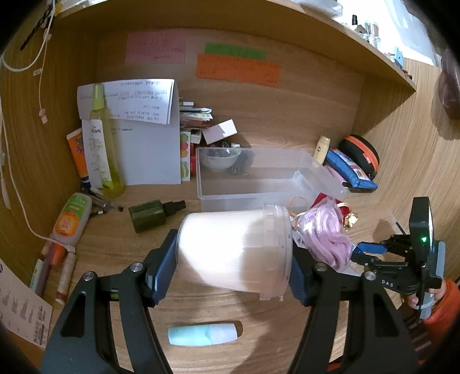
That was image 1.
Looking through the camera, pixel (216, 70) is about 341 mm away.
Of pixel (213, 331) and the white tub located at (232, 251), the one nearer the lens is the white tub located at (232, 251).
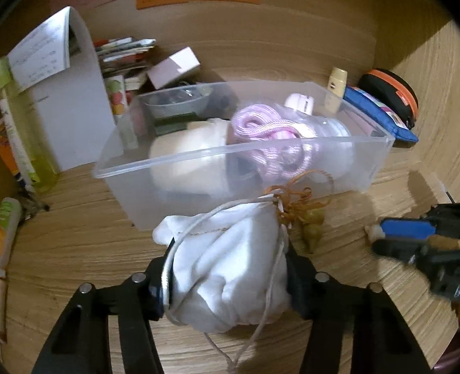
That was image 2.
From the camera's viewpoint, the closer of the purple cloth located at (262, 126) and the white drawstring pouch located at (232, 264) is the white drawstring pouch.
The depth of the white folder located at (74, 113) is 177 mm.
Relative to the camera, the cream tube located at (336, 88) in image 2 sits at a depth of 319 mm.
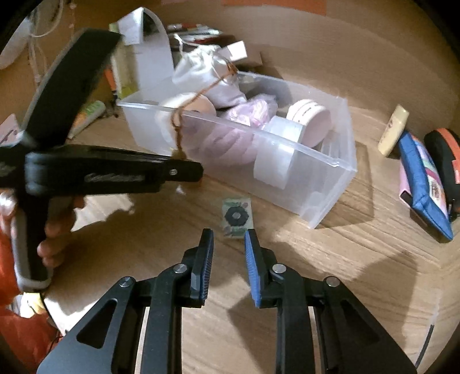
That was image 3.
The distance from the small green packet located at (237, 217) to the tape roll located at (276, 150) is 65 mm.
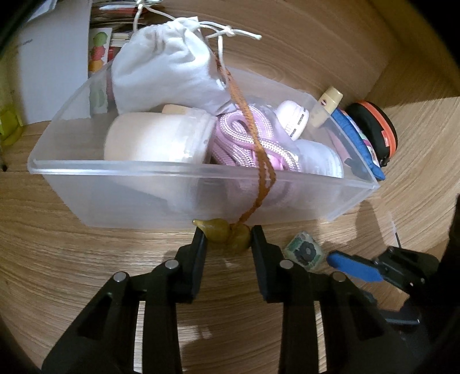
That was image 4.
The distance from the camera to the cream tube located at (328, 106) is 300 mm.
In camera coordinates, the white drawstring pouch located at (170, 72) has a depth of 98 mm.
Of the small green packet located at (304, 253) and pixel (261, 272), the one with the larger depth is the small green packet located at (304, 253).
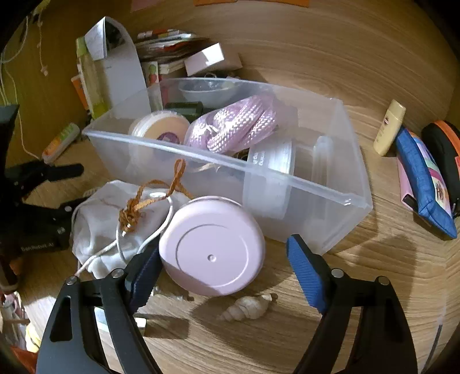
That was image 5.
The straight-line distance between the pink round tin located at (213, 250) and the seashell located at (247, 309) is 53 mm.
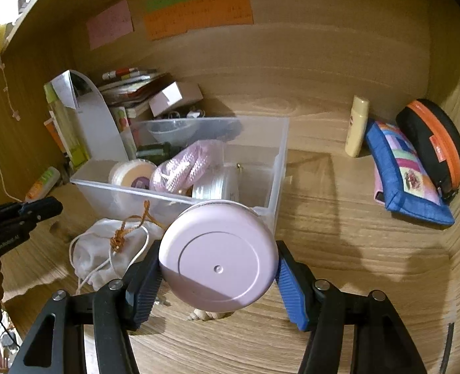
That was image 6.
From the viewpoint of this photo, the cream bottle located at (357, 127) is 265 mm away.
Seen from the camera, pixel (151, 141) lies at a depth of 338 mm.
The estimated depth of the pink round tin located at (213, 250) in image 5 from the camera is 85 mm.
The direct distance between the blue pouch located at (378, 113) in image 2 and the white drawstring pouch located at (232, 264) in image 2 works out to 361 mm.
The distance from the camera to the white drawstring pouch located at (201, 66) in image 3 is 181 mm.
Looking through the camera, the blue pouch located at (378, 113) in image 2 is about 254 mm away.
